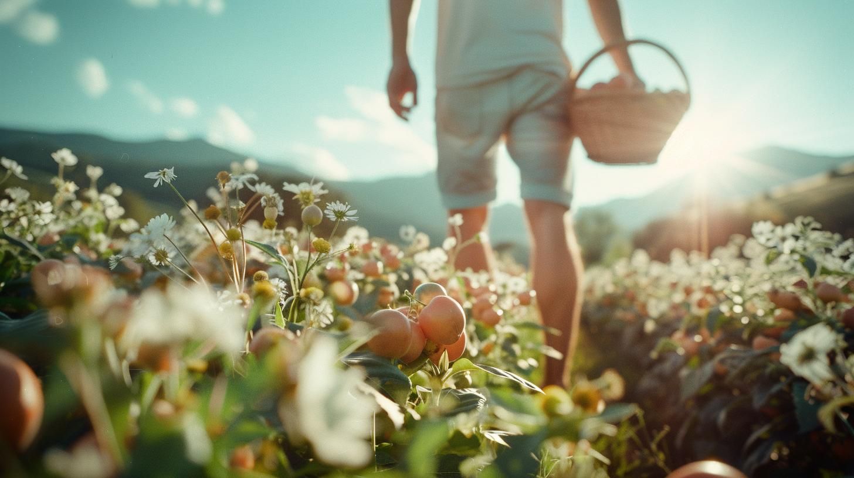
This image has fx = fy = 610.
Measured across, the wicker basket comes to 29 cm.
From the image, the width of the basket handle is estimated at 24 cm.
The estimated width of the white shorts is 34 cm.
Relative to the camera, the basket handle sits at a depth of 143 cm.
